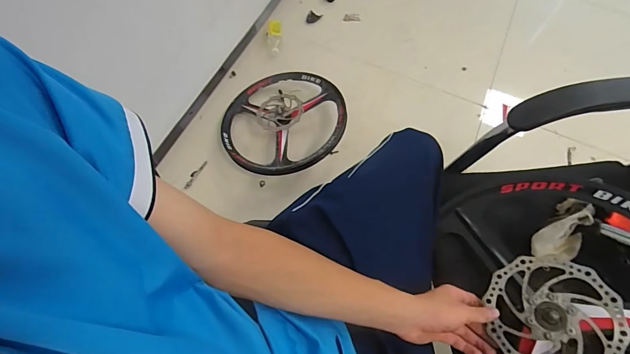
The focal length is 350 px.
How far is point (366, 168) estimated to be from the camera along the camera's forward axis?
0.591 m

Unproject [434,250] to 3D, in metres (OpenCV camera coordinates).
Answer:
(0.200, 0.124, 0.588)

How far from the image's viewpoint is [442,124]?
126.0 centimetres

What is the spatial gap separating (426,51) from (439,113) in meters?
0.288

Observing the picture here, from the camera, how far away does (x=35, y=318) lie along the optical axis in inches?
7.27

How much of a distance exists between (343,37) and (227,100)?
0.536m

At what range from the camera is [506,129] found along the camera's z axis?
0.556 metres

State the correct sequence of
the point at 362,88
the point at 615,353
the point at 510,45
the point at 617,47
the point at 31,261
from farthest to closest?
the point at 617,47 → the point at 510,45 → the point at 362,88 → the point at 615,353 → the point at 31,261

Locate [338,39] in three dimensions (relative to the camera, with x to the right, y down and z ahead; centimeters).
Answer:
(9.5, -55.1, 140.0)

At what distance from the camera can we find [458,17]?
4.852ft

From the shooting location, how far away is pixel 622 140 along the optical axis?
46.21 inches

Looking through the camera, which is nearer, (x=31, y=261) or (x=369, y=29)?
(x=31, y=261)

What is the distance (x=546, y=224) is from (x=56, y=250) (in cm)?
60.9

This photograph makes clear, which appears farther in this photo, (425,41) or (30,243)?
(425,41)

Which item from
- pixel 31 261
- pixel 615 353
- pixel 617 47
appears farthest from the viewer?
pixel 617 47

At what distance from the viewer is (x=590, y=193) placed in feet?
1.716

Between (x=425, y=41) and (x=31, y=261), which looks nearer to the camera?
(x=31, y=261)

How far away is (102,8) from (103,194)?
28.35 inches

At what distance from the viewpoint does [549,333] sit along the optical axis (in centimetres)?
44.2

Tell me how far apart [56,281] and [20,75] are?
0.420 feet

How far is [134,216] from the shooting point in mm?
257

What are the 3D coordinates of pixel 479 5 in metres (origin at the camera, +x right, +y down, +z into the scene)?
(0.717, -0.744, 1.524)

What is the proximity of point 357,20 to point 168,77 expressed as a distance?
84.5cm
